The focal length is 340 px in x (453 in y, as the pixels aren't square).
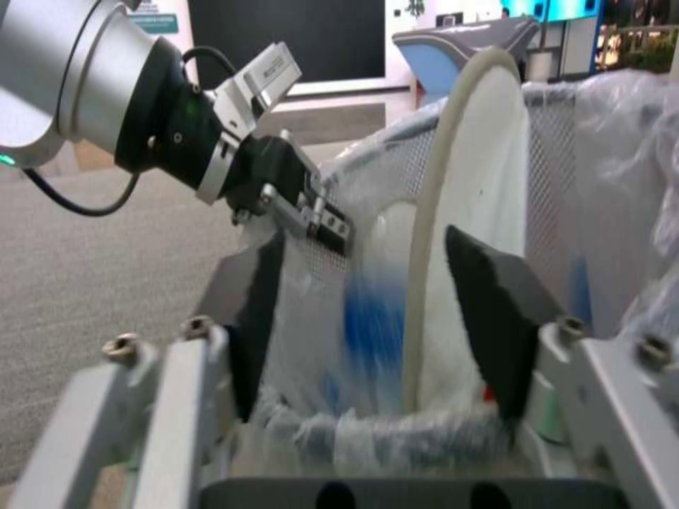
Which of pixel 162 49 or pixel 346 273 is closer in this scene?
pixel 162 49

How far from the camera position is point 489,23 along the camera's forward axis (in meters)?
4.78

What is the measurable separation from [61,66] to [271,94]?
114 mm

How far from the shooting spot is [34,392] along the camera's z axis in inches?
25.56

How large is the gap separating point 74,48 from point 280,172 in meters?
0.11

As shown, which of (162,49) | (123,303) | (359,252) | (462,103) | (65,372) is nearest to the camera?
(462,103)

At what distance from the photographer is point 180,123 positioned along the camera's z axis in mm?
202

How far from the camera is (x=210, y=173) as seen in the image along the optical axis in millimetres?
214

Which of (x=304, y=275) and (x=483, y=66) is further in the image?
(x=304, y=275)

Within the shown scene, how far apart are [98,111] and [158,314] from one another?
0.75 m

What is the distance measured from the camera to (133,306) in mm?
869

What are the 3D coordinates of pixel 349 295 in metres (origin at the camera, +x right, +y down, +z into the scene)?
(0.007, 0.022, 0.248)

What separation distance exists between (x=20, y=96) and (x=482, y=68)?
0.22 meters

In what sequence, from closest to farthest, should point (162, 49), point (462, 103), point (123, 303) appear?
point (462, 103), point (162, 49), point (123, 303)

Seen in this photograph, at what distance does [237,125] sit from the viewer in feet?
0.74

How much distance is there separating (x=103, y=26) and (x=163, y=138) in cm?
5.0

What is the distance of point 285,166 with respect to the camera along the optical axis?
0.23 metres

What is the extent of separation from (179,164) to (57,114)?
59 mm

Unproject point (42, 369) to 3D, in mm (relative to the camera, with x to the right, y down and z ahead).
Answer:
(-606, 177, 698)

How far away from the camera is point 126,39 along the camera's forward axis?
18.9cm

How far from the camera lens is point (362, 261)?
0.24 m

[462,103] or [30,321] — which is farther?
[30,321]

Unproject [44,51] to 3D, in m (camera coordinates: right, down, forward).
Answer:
(-0.143, -0.073, 0.165)
